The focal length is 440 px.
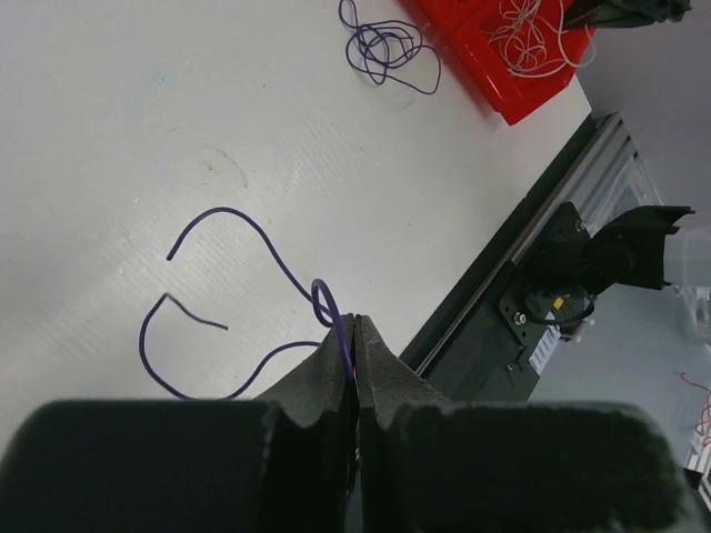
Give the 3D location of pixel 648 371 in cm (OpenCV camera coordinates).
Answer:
(43.6, 14.7, 64.9)

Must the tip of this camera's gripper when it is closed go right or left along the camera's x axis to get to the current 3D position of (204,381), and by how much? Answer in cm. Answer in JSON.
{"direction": "left", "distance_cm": 11.0}

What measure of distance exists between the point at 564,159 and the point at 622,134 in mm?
152

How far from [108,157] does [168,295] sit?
0.101m

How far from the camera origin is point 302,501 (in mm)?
51

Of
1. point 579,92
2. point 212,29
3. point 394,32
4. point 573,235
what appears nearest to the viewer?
point 212,29

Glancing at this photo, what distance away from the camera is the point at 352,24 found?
1.318 ft

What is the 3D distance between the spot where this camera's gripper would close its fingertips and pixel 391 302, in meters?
0.261

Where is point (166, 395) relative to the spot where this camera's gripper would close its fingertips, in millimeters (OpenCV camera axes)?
(-132, 68, 152)

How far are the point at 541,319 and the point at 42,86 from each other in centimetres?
50.7

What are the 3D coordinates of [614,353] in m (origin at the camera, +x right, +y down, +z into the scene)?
(0.359, 0.112, 0.604)

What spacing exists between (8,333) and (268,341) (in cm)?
16.3

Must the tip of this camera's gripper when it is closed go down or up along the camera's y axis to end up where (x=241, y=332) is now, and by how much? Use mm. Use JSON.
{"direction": "down", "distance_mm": 28}

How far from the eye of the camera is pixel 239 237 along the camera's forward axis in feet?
1.100

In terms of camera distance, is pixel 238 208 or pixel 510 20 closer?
pixel 238 208

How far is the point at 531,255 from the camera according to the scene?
0.508 metres

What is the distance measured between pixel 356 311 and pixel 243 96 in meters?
0.200

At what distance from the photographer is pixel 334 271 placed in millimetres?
378

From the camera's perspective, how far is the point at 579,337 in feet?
1.816

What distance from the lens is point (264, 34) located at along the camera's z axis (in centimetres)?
35.5

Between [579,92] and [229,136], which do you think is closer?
[229,136]

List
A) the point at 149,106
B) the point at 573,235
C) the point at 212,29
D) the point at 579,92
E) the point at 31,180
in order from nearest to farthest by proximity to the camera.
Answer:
the point at 31,180 < the point at 149,106 < the point at 212,29 < the point at 573,235 < the point at 579,92

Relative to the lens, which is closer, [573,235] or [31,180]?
[31,180]

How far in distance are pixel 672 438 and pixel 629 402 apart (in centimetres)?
14.3

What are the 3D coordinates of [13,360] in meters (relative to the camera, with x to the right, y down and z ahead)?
(-0.206, 0.052, 0.258)

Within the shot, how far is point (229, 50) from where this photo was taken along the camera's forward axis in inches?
13.31

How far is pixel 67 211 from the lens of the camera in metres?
0.276
